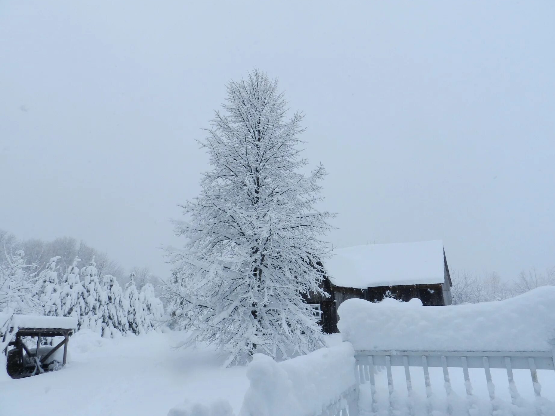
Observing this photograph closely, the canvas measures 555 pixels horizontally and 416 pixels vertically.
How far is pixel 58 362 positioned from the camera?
12.6 meters

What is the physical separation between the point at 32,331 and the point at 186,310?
23.4 feet

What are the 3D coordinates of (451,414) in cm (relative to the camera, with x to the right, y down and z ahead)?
(174, 207, 300)

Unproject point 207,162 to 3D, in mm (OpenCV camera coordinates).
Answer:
(-2706, -1773, 11550)

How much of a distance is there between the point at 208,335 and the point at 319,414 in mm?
8079

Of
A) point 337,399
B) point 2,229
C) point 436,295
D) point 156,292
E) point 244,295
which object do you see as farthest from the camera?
point 2,229

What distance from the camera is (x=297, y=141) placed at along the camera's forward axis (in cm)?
1116

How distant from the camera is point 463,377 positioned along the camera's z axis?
3.88m

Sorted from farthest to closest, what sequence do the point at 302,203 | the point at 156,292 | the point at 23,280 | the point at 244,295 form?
the point at 156,292 → the point at 23,280 → the point at 302,203 → the point at 244,295

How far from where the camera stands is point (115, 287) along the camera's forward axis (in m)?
24.9

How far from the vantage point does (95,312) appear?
76.2ft

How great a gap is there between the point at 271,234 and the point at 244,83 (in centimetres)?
629

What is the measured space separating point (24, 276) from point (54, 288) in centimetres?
494

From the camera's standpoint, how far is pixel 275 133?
1102 centimetres

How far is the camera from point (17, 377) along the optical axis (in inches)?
468

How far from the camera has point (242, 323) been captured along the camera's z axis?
9.38 meters

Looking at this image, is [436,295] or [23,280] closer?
[23,280]

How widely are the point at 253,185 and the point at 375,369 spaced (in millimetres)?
7165

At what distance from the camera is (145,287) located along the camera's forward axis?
95.8 feet

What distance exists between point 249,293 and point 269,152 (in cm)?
486

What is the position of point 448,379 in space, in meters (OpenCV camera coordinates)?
(1.76, 1.76, 3.08)

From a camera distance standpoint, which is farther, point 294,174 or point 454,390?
point 294,174

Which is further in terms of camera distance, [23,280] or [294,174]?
[23,280]
